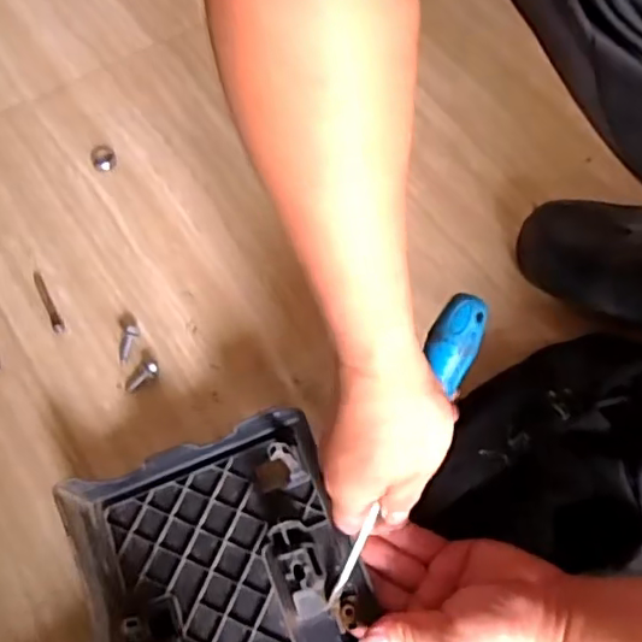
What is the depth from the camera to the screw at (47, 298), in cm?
54.8
